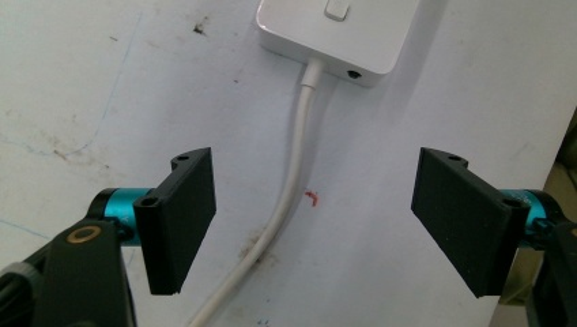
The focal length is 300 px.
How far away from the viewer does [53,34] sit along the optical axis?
0.20 metres

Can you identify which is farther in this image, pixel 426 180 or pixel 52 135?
pixel 52 135

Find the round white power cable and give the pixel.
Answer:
[289, 198]

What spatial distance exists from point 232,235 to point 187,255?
0.380 feet

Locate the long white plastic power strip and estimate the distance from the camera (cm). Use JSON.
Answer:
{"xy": [340, 32], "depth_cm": 16.9}

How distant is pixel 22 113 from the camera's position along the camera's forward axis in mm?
199

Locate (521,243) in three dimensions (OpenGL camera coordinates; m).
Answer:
(0.060, -0.021, -0.076)

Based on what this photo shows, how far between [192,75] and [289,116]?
7.1 cm

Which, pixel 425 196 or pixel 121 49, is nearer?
pixel 425 196

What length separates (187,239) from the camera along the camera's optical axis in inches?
3.39

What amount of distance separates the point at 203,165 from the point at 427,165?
84 mm

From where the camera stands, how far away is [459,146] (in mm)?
199

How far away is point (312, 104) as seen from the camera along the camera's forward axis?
19.9cm

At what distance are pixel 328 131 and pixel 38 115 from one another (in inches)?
7.75

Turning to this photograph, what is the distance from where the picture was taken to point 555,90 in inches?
7.86

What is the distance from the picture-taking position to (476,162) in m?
0.20

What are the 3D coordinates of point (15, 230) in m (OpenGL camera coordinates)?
(-0.186, -0.046, -0.200)

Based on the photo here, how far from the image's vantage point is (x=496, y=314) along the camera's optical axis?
0.655 ft
